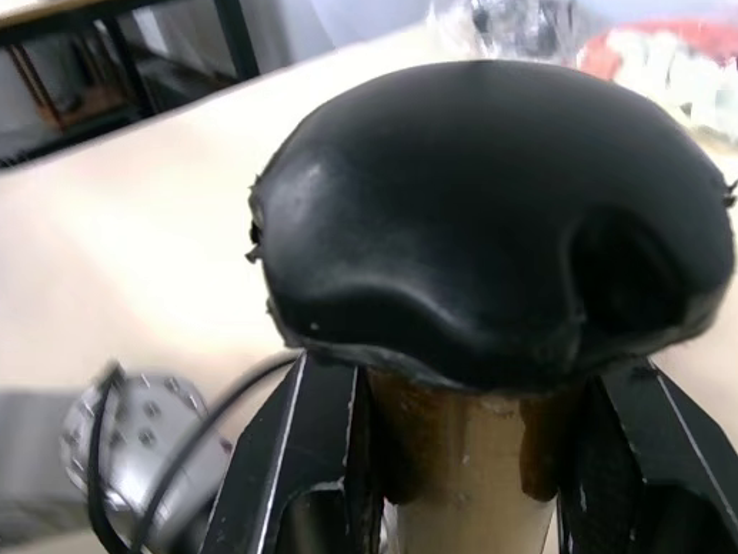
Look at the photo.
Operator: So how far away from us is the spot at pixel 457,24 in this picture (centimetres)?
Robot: 75.4 cm
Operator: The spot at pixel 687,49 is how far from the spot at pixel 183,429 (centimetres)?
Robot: 55.7 cm
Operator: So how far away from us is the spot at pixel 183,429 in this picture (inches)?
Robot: 9.1 in
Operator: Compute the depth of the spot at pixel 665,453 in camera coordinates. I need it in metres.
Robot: 0.059 m
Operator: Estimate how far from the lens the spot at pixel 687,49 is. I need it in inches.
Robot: 20.3 in
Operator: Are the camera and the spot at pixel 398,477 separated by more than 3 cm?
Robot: yes
